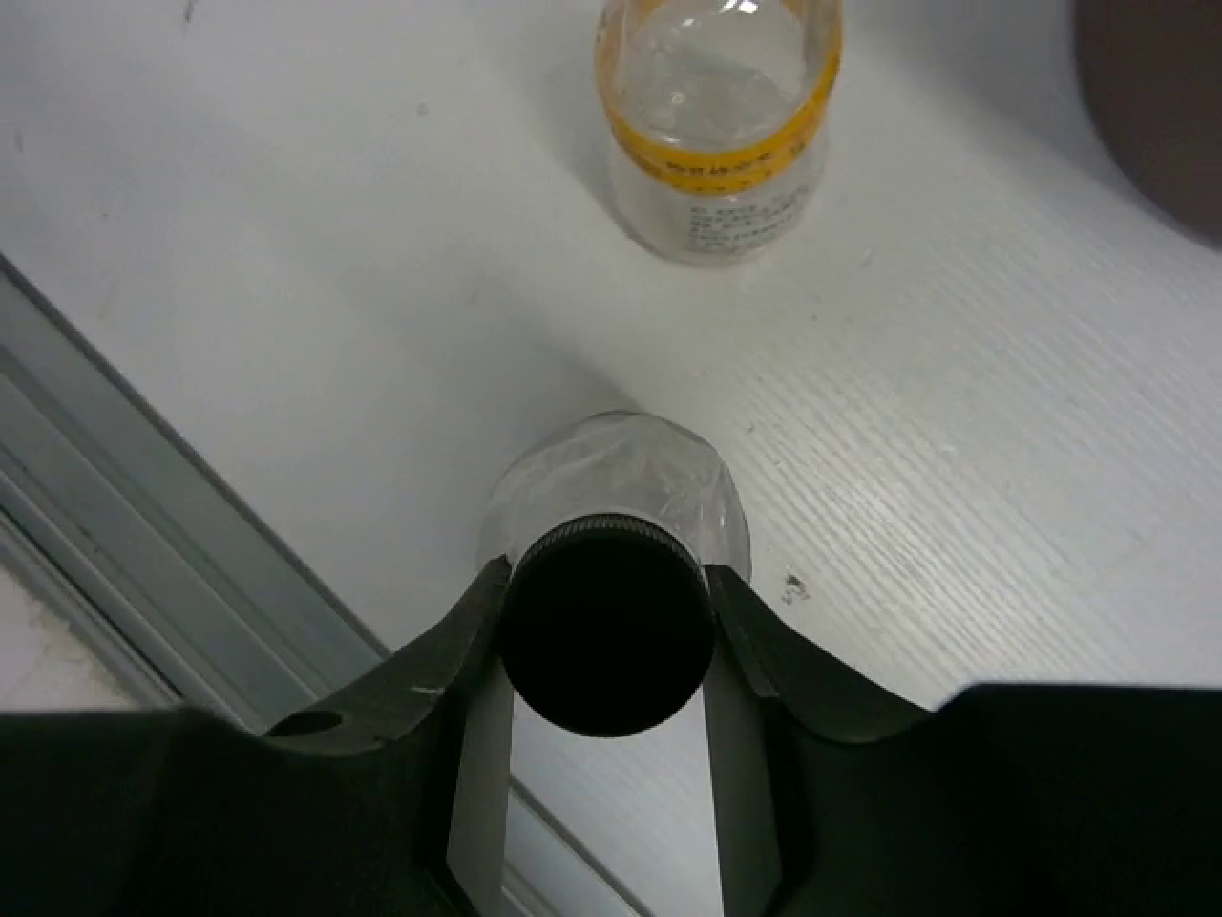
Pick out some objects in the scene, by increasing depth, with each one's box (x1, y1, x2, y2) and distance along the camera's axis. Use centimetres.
- clear bottle with yellow label: [596, 0, 842, 264], 15.9 cm
- dark brown round object: [1077, 0, 1222, 243], 19.9 cm

